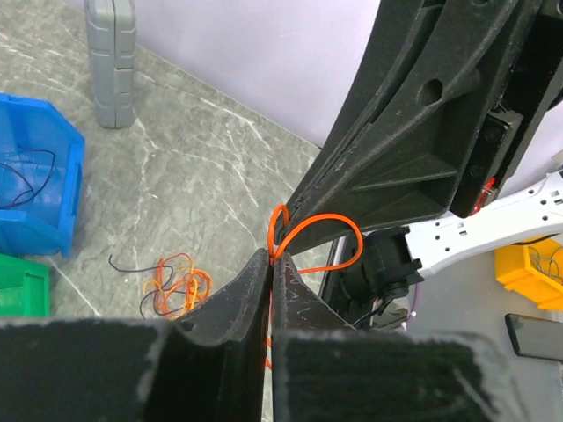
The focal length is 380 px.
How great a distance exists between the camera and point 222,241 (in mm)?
554

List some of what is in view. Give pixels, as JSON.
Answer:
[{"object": "orange cable", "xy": [322, 216]}]

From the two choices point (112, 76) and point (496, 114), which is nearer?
point (496, 114)

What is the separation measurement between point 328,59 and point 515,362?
0.62 meters

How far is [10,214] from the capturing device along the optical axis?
0.35 metres

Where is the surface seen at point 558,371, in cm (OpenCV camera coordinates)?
(52.0, 30.2, 69.3)

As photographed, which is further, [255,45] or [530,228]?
[255,45]

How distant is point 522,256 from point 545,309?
154 millimetres

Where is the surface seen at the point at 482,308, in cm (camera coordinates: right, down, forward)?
(37.5, 18.1, 69.5)

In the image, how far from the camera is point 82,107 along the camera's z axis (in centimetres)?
57.0

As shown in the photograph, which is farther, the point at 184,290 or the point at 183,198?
the point at 183,198

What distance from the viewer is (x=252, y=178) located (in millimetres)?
632

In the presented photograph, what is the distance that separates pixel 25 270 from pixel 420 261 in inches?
17.29

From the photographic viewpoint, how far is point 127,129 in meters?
0.58

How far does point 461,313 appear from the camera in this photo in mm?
667

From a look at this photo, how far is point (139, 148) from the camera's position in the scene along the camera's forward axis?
0.58m

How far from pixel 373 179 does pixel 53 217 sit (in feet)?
1.50

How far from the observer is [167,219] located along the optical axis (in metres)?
0.54
